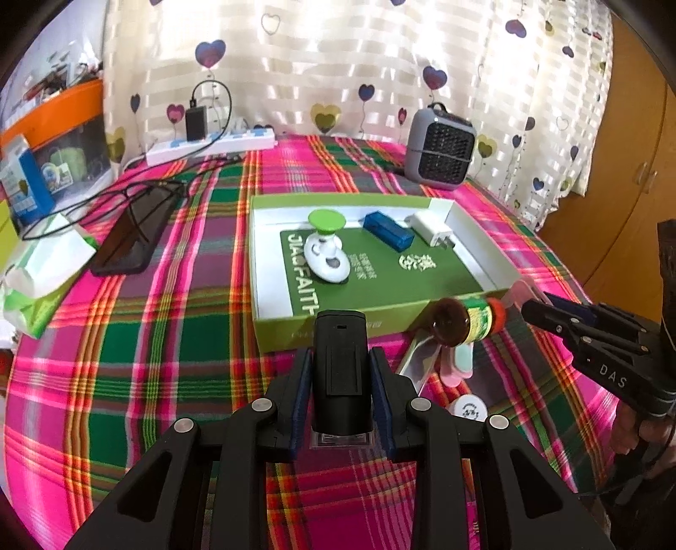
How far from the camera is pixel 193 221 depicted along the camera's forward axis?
9.67 inches

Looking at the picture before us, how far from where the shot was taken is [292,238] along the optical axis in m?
0.242

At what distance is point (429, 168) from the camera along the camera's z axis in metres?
0.359

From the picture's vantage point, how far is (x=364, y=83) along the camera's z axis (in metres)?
0.441

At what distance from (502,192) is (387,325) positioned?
826 millimetres

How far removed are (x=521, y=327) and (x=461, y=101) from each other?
0.575 meters

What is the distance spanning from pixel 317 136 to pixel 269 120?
0.372 ft

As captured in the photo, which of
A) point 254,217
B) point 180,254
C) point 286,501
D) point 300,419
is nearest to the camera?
point 300,419

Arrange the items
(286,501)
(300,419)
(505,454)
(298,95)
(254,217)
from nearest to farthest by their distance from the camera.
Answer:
(505,454) → (300,419) → (286,501) → (254,217) → (298,95)

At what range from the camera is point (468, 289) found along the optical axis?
23.2cm

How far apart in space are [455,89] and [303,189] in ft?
1.659

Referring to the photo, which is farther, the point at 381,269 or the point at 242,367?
the point at 381,269

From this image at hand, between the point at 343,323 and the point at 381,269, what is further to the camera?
the point at 381,269

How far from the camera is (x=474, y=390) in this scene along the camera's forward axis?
161 millimetres

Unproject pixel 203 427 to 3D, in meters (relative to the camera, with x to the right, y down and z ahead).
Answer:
(-0.043, 0.045, 0.066)

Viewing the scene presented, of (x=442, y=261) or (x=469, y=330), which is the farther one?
(x=442, y=261)

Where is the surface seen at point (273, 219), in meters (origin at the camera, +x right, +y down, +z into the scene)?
(-0.064, -0.068, 0.249)

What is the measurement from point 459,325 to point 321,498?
12.5 cm

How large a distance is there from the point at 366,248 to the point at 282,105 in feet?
1.414

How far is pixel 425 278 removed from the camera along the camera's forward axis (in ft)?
0.760

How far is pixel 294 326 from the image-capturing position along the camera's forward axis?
0.145 metres

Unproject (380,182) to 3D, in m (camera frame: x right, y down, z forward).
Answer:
(0.066, -0.159, 0.368)

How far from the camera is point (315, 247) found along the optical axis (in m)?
0.202
